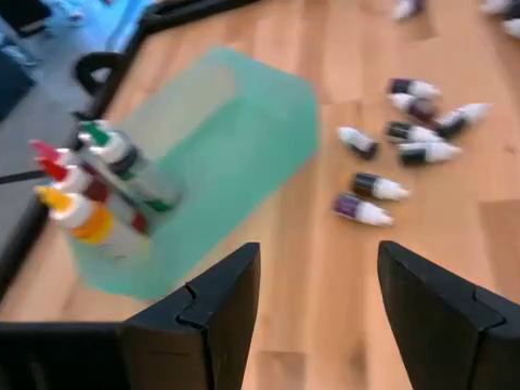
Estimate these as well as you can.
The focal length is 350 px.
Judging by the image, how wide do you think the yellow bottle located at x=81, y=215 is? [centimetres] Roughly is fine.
Close to 3cm.
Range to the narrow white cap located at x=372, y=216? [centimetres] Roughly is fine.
Looks like 28cm.
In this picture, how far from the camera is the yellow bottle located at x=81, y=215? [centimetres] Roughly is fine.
Somewhere near 29cm.
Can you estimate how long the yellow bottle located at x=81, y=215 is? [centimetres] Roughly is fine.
10cm end to end.
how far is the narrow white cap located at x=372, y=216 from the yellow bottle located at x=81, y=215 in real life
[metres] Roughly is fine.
Best guess: 0.24m.
